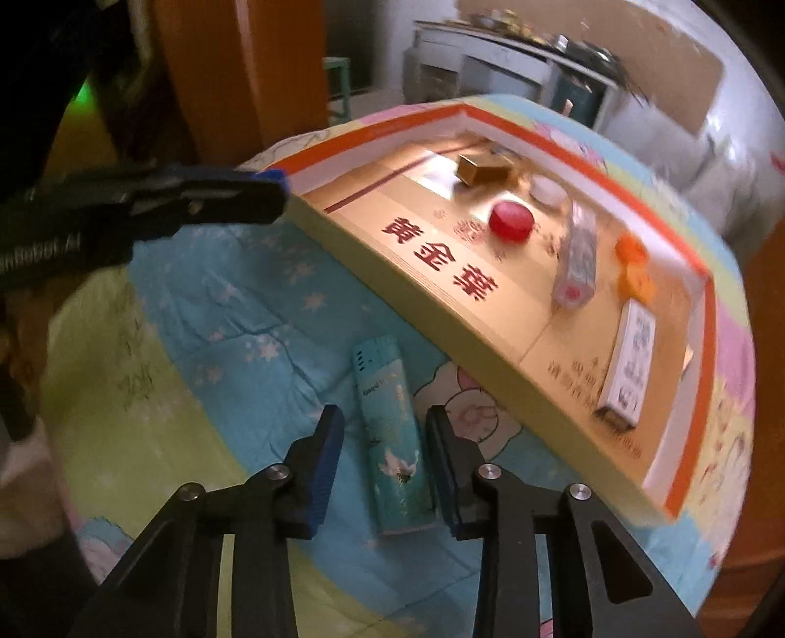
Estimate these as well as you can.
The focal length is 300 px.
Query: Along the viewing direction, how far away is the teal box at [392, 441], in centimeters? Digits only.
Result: 11.1
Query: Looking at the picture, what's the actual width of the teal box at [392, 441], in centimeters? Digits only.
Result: 2.1
